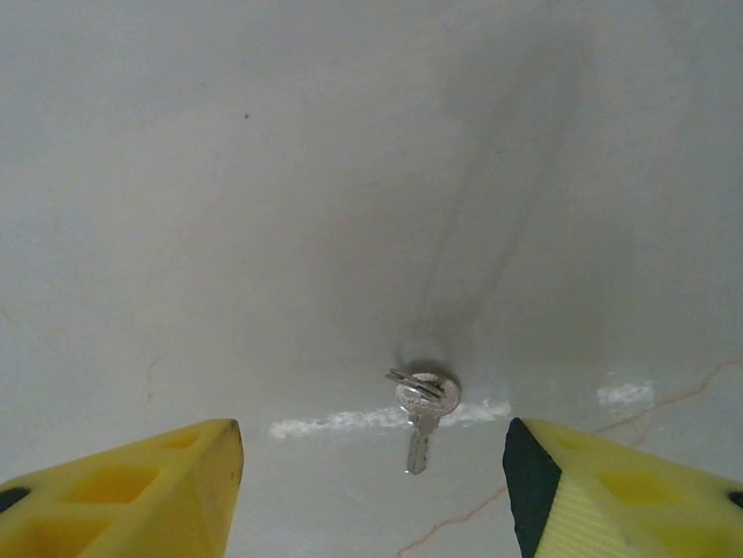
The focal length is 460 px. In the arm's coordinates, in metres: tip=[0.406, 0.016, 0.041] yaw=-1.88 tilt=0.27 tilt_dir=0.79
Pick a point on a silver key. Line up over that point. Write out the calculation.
Silver key: pixel (419, 409)
Going straight down, the gripper lands at: (398, 379)
Error right in the picture: about 0.006 m
Error up in the picture: about -0.009 m
Picture right, in the arm's axes = (cos(yaw), sin(yaw)) = (cos(-1.88), sin(-1.88)) = (-0.304, -0.953)
Picture up, in the arm's axes = (-sin(yaw), cos(yaw)) = (0.953, -0.304)
Move = error right * picture right + error up * picture up = 0.006 * (-0.304, -0.953) + (-0.009) * (0.953, -0.304) = (-0.010, -0.003) m
New position = tip + move = (0.406, 0.016) + (-0.010, -0.003) = (0.396, 0.013) m
Distance to move = sqrt((-0.010)^2 + (-0.003)^2) = 0.010 m
Already lined up (within 0.02 m)? 0.010 < 0.02, so yes
